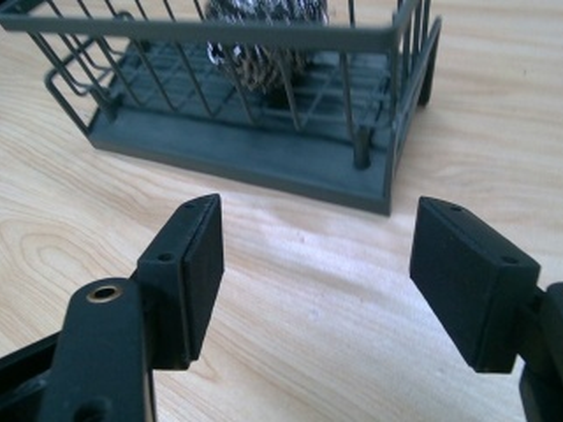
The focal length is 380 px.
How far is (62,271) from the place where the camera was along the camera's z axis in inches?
9.06

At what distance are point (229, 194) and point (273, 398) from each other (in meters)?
0.120

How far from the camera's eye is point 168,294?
0.070 m

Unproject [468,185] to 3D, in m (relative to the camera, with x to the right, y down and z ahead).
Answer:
(0.101, -0.014, 0.203)

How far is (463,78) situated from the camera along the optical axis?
25.4 cm

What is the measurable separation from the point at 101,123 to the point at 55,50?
214 mm

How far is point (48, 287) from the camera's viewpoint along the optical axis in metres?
0.226

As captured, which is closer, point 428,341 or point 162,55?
point 428,341

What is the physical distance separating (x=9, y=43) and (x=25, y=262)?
0.366 metres

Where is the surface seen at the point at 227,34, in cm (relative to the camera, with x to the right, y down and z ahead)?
(-2.2, -7.3, 15.8)

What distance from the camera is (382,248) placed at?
0.192 meters

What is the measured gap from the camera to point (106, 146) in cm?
28.5

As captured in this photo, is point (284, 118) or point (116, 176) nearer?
point (284, 118)

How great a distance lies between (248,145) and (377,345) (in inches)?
5.28

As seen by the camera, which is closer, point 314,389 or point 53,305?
point 314,389

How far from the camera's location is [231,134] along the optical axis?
0.240 meters

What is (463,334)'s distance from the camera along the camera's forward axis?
7.9 centimetres

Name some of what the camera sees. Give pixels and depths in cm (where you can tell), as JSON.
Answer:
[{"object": "wire basket", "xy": [204, 30]}, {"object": "table", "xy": [548, 97], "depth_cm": 22.8}]
